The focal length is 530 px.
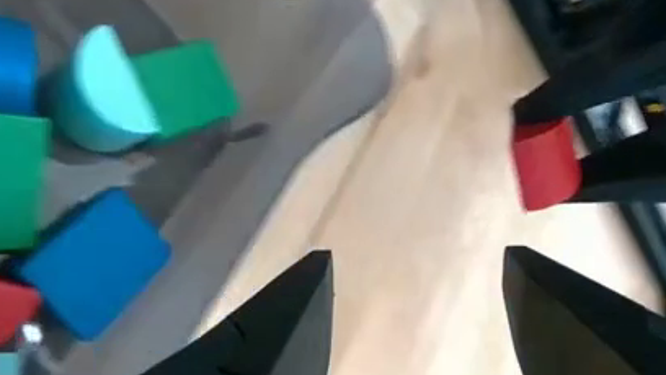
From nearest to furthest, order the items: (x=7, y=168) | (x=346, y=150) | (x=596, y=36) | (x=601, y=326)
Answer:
1. (x=601, y=326)
2. (x=7, y=168)
3. (x=346, y=150)
4. (x=596, y=36)

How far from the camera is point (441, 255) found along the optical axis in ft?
1.084

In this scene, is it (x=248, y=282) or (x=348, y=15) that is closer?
(x=348, y=15)

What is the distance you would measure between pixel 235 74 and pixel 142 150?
5.8 cm

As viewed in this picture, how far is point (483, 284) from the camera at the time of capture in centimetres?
36.2

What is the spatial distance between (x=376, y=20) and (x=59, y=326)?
0.143m

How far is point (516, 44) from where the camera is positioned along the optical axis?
0.450 meters

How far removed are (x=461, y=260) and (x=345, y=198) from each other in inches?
4.42

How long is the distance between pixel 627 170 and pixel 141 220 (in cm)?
17.5

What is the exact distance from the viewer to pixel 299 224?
25.2cm

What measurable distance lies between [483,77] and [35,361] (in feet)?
1.124

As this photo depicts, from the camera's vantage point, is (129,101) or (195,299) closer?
(129,101)

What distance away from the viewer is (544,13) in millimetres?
442

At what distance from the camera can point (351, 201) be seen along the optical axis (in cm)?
27.8

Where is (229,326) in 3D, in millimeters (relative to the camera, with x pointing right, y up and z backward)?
(-14, -19, -72)

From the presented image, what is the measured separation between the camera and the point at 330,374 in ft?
0.831

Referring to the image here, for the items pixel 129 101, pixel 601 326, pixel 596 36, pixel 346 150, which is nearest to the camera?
pixel 601 326

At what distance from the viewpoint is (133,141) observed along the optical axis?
6.87 inches

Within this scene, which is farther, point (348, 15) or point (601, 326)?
point (348, 15)

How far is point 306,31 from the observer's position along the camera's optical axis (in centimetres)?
19.1

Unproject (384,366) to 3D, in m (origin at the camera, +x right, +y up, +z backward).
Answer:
(0.028, -0.095, -0.281)

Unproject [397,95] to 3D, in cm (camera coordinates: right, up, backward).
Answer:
(4.0, 5.6, -32.0)

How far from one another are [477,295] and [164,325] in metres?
0.224
